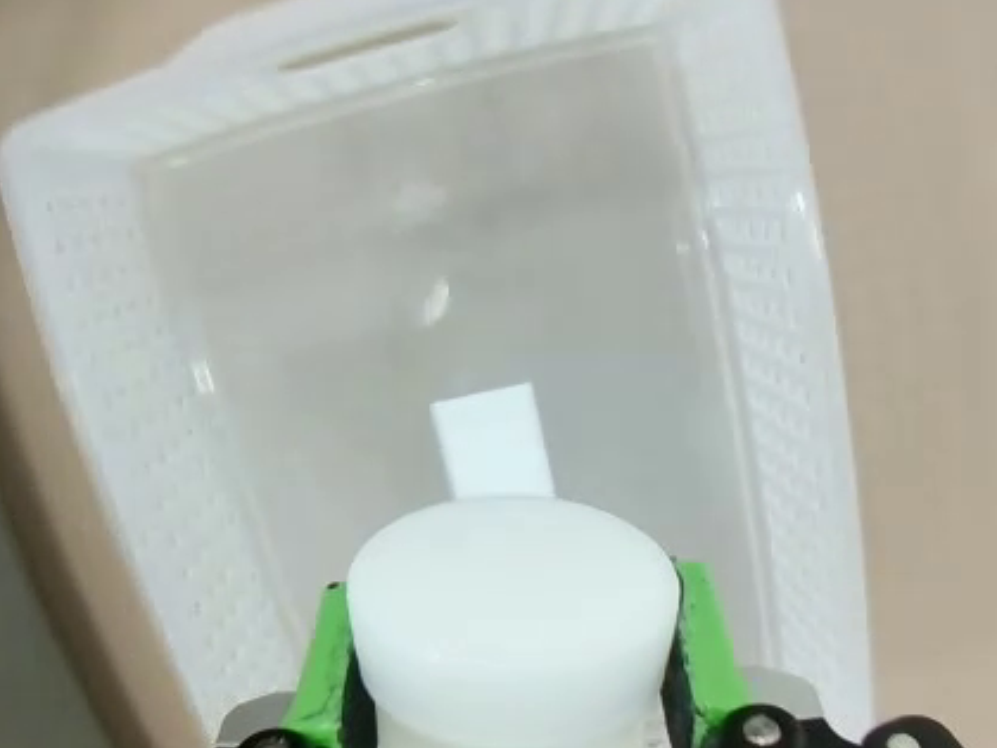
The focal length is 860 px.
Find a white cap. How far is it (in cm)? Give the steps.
Location: (506, 620)
Opposite edges: (352, 624), (672, 624)
Apparent size = 672 - 352 = 320 px
Physical size ≈ 5.2 cm
Distance = focal length × physical size / apparent size = 860 × 5.2 / 320 = 14.0 cm
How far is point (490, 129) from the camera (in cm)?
27.6
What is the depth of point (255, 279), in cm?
28.8
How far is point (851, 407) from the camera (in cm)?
30.9
